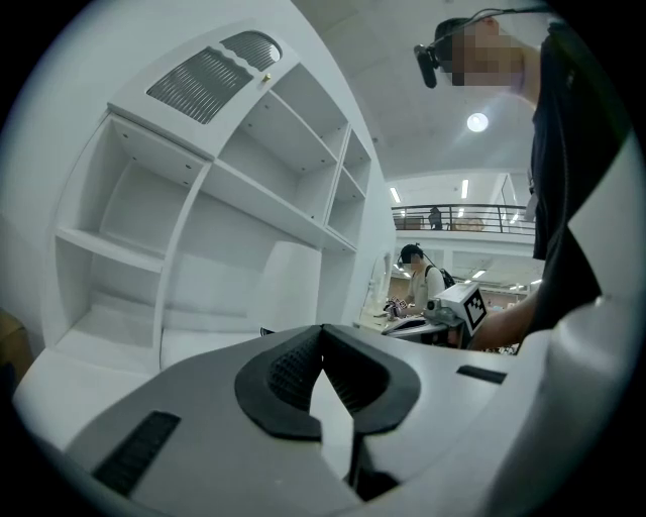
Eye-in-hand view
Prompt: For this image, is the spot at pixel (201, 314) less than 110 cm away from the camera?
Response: Yep.

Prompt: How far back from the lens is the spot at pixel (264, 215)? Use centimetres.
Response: 55.8 cm.

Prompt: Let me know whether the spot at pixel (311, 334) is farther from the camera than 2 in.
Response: Yep.

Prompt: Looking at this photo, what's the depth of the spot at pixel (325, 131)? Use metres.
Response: 0.703 m.

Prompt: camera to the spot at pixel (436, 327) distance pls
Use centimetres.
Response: 19.5 cm.

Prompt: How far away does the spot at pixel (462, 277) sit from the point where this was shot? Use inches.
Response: 114.0 in.

